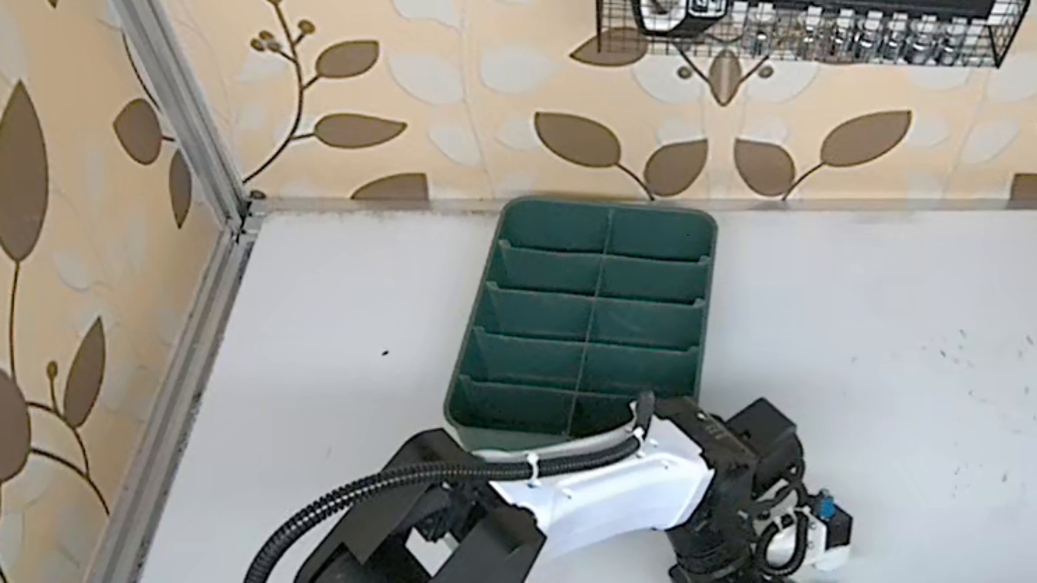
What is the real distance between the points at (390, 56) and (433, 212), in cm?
20.4
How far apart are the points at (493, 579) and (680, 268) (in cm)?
62.3
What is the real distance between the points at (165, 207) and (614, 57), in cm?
53.1
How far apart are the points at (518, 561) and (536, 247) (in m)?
0.63
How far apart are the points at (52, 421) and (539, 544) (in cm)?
63.8
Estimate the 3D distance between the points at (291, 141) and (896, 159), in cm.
70.9
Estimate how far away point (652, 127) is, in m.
1.18
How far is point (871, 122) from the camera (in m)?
1.16
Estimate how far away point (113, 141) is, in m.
1.03
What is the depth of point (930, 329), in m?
1.11
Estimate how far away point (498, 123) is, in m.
1.17
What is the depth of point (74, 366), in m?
0.96
